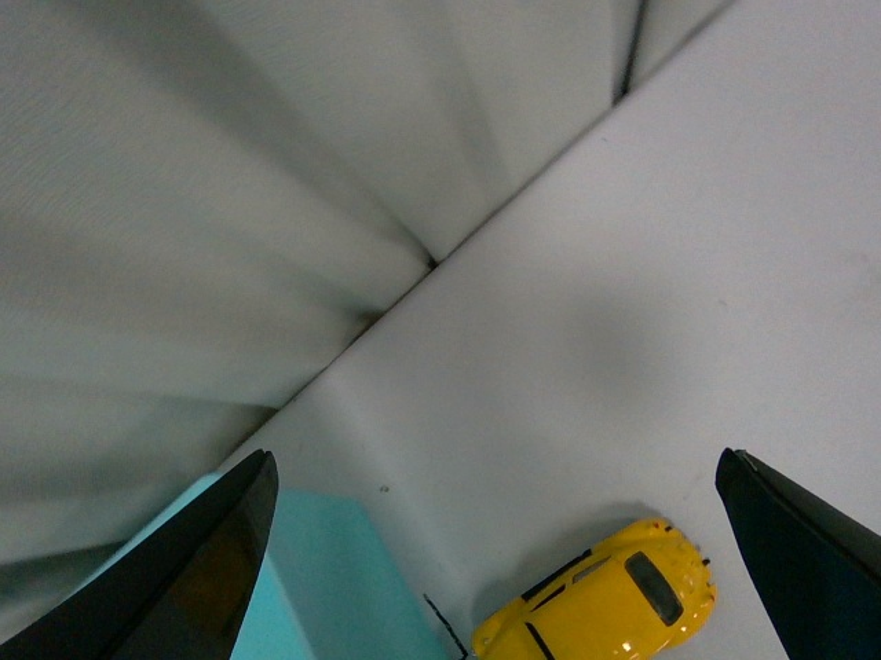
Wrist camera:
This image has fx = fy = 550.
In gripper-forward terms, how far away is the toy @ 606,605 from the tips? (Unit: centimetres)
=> 5.0
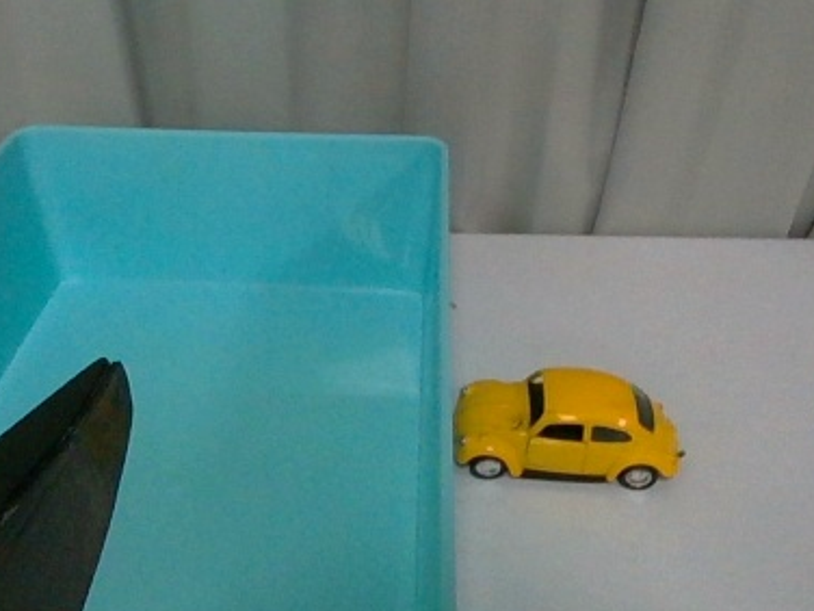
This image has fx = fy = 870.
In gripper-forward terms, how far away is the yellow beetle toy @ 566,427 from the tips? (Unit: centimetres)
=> 20.1
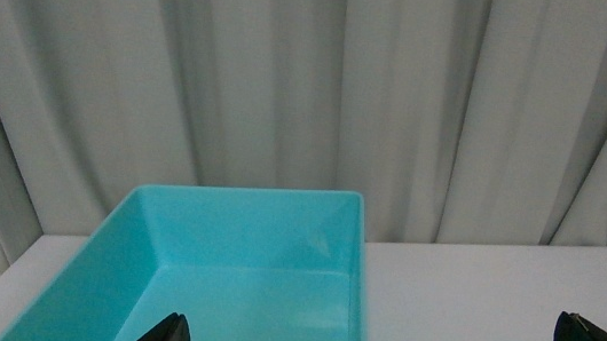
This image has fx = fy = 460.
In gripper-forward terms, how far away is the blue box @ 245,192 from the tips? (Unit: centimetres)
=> 34.4
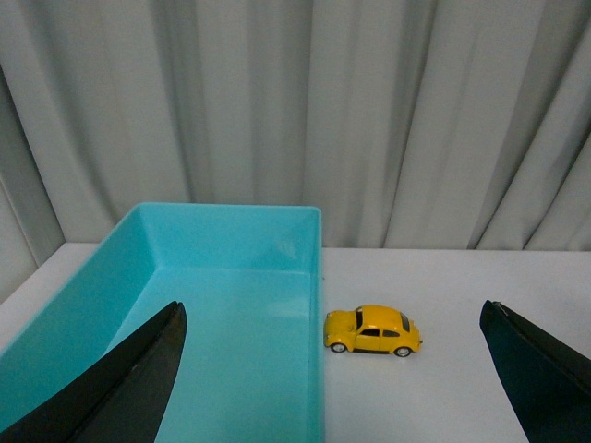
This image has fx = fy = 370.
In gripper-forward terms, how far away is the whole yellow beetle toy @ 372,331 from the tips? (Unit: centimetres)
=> 20.1
